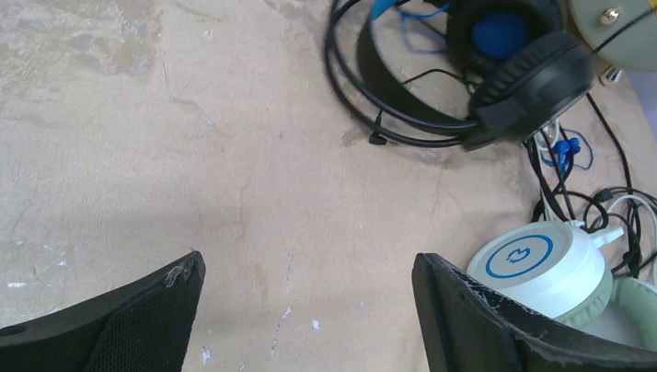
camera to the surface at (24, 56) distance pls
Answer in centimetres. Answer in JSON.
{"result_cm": 23.7}
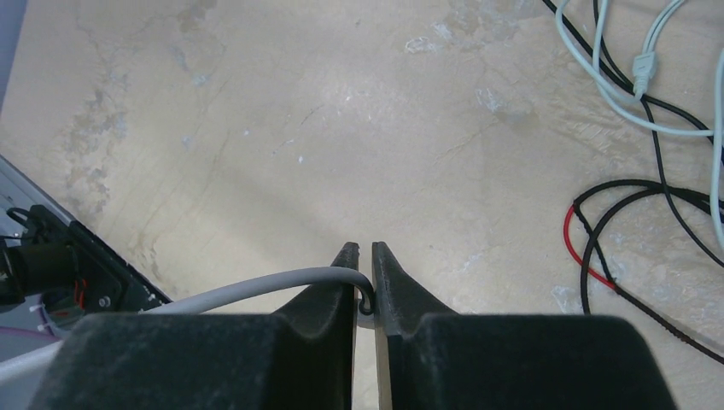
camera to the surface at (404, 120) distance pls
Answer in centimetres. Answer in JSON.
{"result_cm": 32.9}
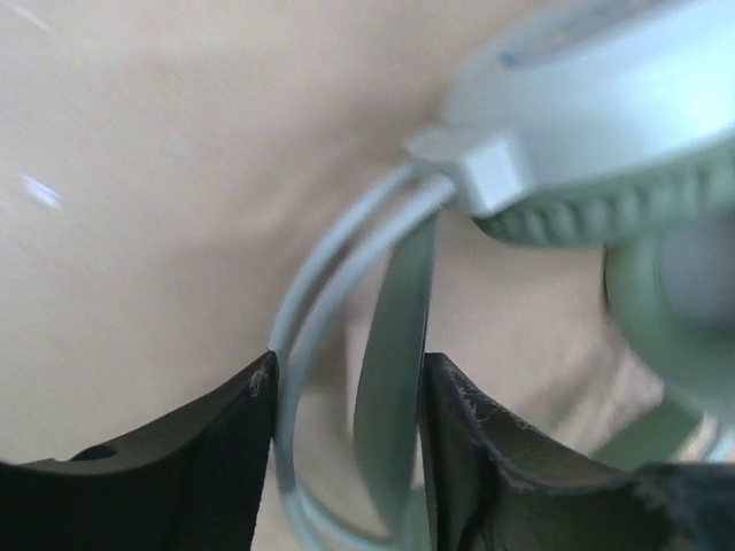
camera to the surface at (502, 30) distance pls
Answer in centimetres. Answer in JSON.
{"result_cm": 17.9}
